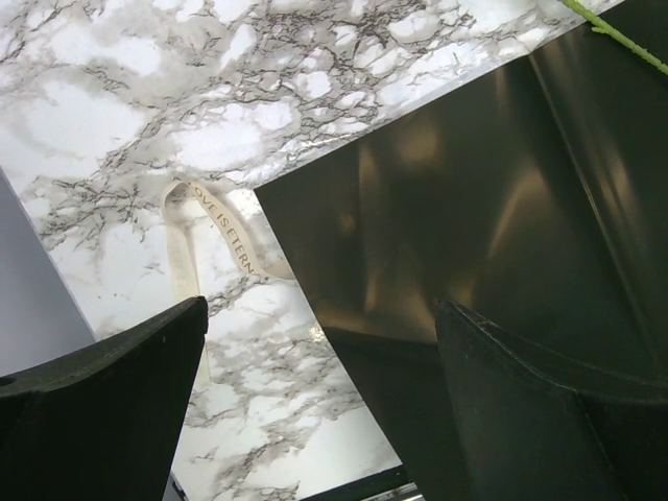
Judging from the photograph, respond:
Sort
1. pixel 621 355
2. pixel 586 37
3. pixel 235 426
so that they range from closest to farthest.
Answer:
pixel 586 37
pixel 621 355
pixel 235 426

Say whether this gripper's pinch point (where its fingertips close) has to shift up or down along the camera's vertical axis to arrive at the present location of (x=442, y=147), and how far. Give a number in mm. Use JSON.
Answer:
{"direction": "up", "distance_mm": 107}

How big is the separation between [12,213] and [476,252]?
1.398 feet

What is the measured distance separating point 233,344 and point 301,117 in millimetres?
219

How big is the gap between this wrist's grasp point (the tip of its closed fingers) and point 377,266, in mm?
200

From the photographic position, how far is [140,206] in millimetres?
370

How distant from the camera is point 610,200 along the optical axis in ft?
1.123

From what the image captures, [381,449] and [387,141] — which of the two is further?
[381,449]

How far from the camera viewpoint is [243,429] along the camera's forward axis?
16.02 inches

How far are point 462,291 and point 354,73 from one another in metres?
0.206

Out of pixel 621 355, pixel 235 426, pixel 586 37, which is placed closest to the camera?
pixel 586 37

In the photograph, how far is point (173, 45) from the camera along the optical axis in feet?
1.126

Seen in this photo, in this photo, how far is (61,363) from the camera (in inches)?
3.45

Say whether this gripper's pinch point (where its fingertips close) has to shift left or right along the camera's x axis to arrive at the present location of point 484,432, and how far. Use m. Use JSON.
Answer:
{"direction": "right", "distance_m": 0.044}

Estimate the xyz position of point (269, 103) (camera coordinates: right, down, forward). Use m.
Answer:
(-0.057, -0.129, 0.348)

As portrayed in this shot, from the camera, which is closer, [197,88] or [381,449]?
[197,88]

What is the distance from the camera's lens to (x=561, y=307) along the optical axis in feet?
1.162

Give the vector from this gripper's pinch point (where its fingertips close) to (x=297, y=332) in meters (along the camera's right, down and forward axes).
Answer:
(-0.030, 0.054, 0.236)

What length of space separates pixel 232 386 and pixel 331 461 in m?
0.126

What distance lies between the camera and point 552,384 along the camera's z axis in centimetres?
7.2

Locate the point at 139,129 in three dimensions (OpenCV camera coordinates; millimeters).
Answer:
(-174, -111, 358)

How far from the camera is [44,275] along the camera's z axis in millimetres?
390

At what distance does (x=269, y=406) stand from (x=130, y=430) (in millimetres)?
323

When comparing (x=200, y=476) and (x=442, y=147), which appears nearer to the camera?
(x=442, y=147)

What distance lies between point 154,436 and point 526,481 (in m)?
0.091

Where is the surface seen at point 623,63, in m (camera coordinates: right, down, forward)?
(0.228, -0.153, 0.322)

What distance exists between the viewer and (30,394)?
0.218 ft
